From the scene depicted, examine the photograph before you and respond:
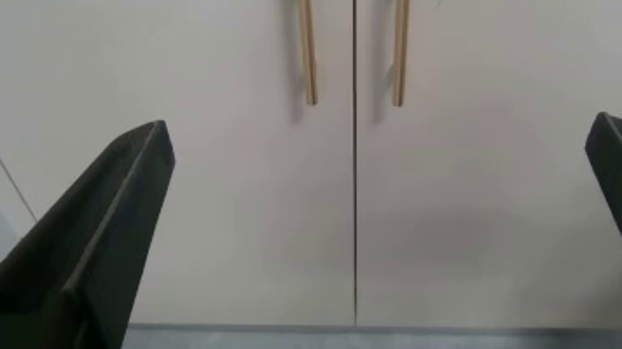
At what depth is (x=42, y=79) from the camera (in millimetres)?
504

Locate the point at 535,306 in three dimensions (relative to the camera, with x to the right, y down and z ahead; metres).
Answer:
(0.300, 0.176, 0.749)

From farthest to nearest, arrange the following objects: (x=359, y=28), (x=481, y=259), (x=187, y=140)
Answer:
(x=481, y=259), (x=187, y=140), (x=359, y=28)

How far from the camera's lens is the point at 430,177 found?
0.57 m

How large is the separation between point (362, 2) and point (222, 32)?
11.5 cm

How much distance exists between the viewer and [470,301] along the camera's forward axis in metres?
0.74

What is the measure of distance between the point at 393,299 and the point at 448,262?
0.10 meters

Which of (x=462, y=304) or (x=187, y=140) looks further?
(x=462, y=304)

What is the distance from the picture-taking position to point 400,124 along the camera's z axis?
0.52 m

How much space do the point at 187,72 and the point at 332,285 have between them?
347 mm

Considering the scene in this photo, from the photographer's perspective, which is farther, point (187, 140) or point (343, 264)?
point (343, 264)

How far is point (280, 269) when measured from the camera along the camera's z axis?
2.283ft

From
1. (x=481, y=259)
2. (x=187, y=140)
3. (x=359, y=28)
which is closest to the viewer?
(x=359, y=28)

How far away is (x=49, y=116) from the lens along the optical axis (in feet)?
1.76

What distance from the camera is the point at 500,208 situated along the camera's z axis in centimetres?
60.8

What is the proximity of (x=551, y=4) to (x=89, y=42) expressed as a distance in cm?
37.2

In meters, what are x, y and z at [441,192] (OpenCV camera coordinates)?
(0.136, 0.018, 0.591)

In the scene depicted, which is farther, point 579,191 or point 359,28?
point 579,191

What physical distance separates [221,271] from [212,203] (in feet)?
0.41

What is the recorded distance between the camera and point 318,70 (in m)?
0.48

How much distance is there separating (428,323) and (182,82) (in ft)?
1.59

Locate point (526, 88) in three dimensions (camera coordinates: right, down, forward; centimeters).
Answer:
(19.0, -7.7, 49.0)

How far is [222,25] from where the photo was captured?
456 millimetres
